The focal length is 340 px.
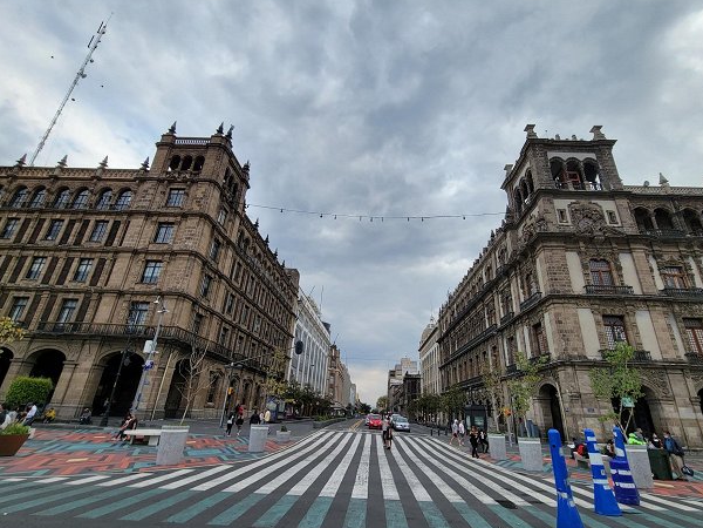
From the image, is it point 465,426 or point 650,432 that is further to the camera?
point 465,426

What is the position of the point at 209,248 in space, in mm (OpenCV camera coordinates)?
(-13407, -1466, 33360)

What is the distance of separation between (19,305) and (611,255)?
49449mm

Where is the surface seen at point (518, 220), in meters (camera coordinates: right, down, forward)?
(16.39, -4.26, 32.36)

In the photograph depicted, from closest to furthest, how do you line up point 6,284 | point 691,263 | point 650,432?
point 650,432 → point 691,263 → point 6,284

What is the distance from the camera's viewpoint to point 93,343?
2816 cm

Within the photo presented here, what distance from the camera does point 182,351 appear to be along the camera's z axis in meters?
28.8

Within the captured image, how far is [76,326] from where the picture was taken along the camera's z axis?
28.9 meters

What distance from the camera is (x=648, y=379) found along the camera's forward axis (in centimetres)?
2208

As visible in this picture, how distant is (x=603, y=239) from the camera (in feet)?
86.1

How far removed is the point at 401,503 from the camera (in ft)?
25.7

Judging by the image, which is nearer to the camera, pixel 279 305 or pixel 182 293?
pixel 182 293

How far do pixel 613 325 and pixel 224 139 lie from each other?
39.2m

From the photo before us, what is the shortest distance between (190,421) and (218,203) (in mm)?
19867

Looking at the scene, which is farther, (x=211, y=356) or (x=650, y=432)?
(x=211, y=356)

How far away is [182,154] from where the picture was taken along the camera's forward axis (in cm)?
3654

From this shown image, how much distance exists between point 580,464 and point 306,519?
13992mm

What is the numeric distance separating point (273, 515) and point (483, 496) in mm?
5617

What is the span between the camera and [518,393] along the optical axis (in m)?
21.1

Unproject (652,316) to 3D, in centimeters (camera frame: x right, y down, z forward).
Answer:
(2231, 388, 2384)

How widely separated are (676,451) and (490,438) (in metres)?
7.43

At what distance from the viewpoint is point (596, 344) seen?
23168mm

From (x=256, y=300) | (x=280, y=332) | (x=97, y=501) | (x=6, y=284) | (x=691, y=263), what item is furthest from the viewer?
(x=280, y=332)
